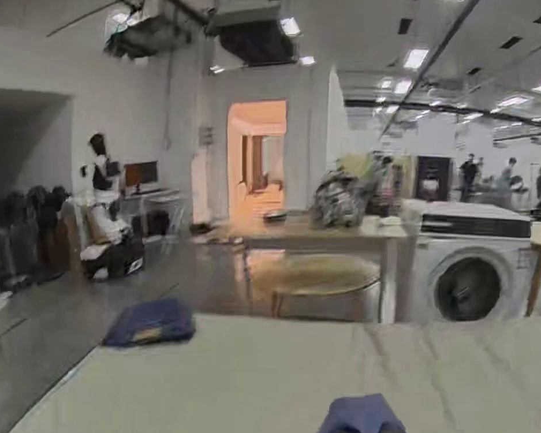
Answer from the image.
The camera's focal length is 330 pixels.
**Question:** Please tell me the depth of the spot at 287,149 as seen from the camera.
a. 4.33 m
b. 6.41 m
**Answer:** b

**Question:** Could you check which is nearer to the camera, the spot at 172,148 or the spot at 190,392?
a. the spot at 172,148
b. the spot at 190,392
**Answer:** b

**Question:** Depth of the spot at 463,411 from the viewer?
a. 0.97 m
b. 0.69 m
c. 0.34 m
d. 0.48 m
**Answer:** d

